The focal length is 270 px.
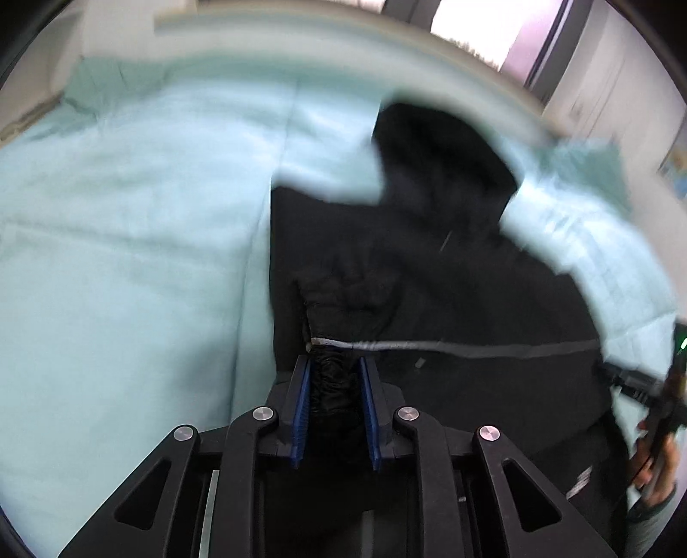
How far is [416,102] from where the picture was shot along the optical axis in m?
0.298

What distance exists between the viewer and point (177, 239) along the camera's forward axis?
17.4 cm

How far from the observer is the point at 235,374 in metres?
0.139

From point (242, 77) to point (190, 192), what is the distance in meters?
0.378

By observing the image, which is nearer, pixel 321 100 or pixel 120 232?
pixel 120 232

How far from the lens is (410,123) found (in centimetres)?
31.4

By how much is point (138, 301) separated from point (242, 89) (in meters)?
0.427

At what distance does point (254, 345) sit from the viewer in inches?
6.01

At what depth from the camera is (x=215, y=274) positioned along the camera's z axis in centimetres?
17.1

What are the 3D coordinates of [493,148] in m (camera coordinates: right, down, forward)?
(0.232, -0.205, 0.327)

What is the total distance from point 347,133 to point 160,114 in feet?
0.989

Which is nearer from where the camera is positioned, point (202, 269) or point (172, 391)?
point (172, 391)

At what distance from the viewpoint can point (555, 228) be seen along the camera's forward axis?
449 mm

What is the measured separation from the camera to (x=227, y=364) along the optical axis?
141mm

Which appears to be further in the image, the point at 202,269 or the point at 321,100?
the point at 321,100

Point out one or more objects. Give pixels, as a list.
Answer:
- black hooded jacket [451,266]

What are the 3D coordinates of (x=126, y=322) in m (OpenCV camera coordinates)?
(-0.139, 0.026, 0.126)

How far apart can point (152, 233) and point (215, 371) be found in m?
0.124
